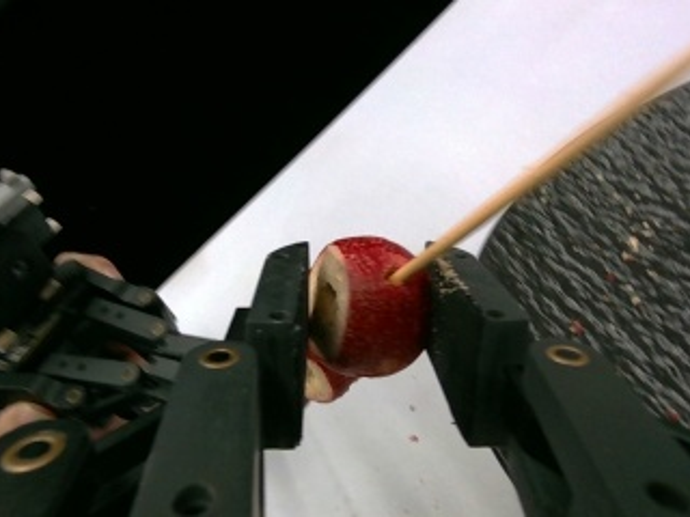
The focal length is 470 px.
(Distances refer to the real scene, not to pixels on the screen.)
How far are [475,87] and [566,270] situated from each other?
0.22m

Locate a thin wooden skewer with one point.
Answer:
[570, 141]

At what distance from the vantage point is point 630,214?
195mm

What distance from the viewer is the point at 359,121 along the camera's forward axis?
1.525 ft

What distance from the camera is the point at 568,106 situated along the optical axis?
281 mm

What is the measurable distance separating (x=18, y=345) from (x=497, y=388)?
8.11 inches

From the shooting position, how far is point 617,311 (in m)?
0.18

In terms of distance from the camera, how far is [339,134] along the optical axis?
47.6 centimetres

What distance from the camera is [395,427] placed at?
8.58 inches

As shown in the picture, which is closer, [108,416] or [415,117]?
[108,416]

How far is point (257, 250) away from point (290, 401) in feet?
1.19

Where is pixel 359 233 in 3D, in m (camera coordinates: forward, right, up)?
(0.338, 0.010, 0.018)

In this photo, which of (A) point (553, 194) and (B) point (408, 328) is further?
(A) point (553, 194)

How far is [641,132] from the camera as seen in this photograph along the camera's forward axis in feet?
0.68

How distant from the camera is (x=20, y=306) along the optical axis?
0.20 meters

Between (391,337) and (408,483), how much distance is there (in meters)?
0.14

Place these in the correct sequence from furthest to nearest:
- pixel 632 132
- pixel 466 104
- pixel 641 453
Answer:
pixel 466 104
pixel 632 132
pixel 641 453

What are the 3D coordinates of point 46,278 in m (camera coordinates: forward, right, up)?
(0.206, -0.134, -0.009)
